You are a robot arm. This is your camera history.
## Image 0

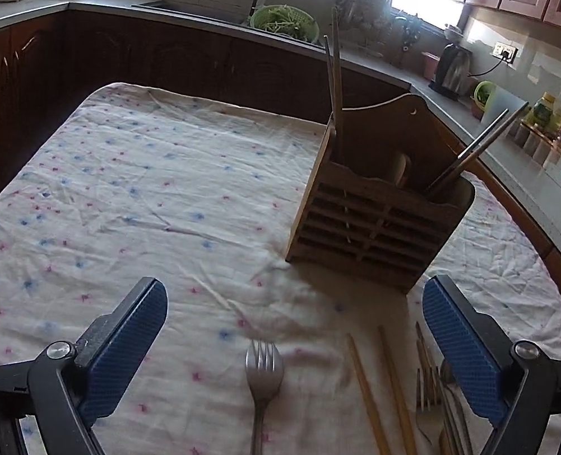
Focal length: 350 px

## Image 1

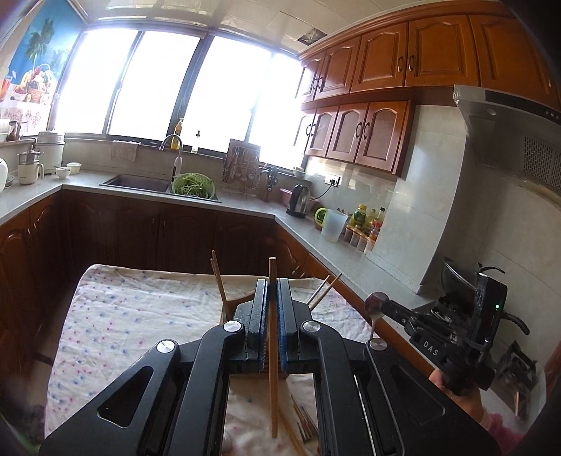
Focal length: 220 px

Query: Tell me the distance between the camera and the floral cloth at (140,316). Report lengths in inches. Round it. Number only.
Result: 15
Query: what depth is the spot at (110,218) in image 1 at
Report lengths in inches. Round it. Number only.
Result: 40
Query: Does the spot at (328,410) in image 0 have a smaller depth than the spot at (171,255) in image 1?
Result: yes
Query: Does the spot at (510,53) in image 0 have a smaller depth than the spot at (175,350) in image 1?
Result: no
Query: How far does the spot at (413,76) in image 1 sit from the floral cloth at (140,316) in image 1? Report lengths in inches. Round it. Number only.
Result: 53
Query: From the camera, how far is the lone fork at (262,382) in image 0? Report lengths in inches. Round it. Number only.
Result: 9
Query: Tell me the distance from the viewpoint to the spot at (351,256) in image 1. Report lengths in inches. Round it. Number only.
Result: 41
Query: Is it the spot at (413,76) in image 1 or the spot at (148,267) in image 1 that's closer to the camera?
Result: spot at (413,76) in image 1
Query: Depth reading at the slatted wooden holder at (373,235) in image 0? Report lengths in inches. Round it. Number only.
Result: 12
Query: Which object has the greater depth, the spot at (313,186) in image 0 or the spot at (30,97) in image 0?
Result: spot at (30,97) in image 0
